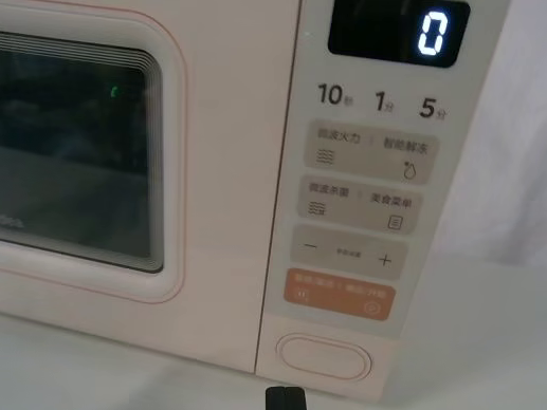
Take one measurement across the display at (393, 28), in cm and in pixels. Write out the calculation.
True size ≈ 5.1 cm
Opposite edges: (332, 22), (464, 35)
Apparent size = √((464 − 332)² + (35 − 22)²) = 133 px
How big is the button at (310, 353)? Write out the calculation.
True size ≈ 5.7 cm
Opposite edges: (277, 346), (371, 367)
Apparent size = √((371 − 277)² + (367 − 346)²) = 96 px
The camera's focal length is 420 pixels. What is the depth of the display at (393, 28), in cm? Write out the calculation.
Distance from the camera = focal length × true size ÷ apparent size = 420 × 5.1 ÷ 133 = 16.1 cm
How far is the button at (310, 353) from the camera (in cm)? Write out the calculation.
Distance from the camera = focal length × true size ÷ apparent size = 420 × 5.7 ÷ 96 = 24.9 cm
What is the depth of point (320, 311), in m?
0.234
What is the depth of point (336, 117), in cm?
18.5
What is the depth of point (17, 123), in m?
0.230
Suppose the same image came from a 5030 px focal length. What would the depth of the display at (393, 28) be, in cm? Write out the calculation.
Distance from the camera = focal length × true size ÷ apparent size = 5030 × 5.1 ÷ 133 = 192.9 cm
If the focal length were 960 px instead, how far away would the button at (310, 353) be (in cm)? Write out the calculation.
Distance from the camera = focal length × true size ÷ apparent size = 960 × 5.7 ÷ 96 = 57.0 cm
